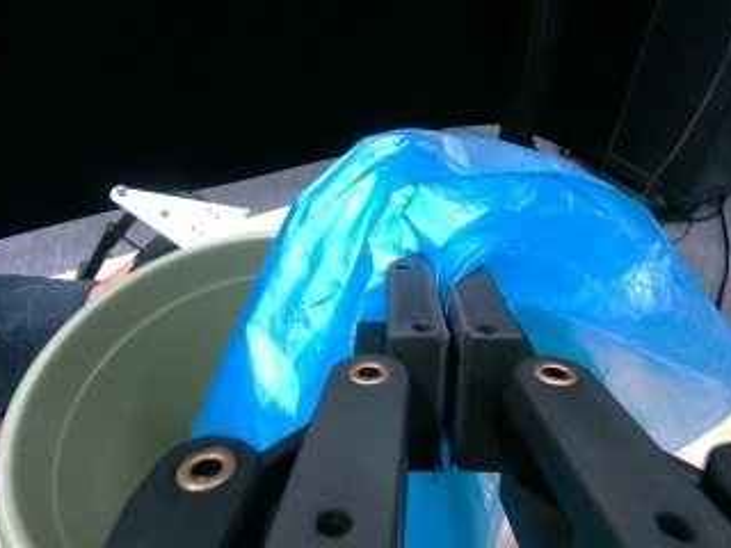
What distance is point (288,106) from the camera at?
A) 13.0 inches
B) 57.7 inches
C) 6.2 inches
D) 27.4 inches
B) 57.7 inches

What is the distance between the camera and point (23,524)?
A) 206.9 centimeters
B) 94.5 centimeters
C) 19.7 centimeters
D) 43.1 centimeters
C) 19.7 centimeters

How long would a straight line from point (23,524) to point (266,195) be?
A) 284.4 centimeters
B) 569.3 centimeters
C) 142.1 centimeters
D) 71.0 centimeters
C) 142.1 centimeters

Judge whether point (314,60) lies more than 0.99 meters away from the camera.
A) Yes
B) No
A) Yes

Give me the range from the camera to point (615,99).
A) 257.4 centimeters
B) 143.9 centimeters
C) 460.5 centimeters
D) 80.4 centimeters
B) 143.9 centimeters

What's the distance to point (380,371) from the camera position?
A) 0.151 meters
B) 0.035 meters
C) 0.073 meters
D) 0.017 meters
C) 0.073 meters

